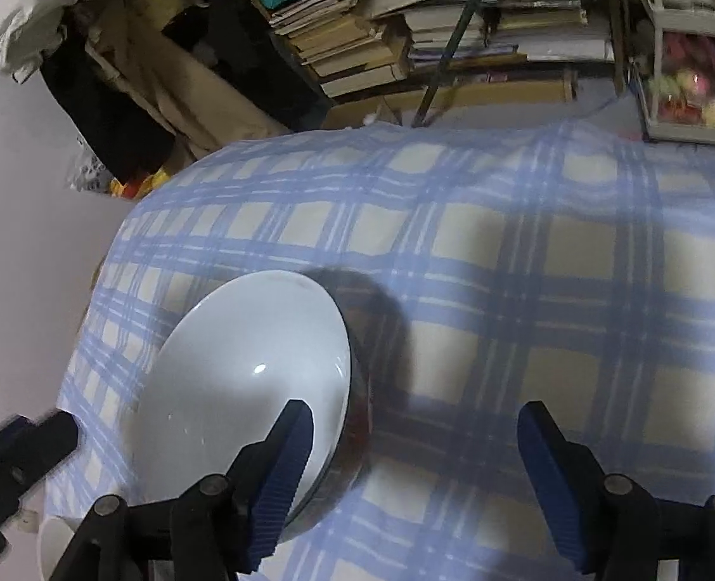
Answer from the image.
- the point at (421,509) z-depth (cm): 13.0
- nearer of the white trolley located at (702,45) and the point at (502,207): point at (502,207)
- camera range to the point at (174,406) (cm): 16.1
- depth difference (the point at (184,71) farther than the point at (592,95)) (cm): 11.2
- the point at (313,56) camera depth (cm): 75.5
- the point at (707,336) camera range (cm): 9.8
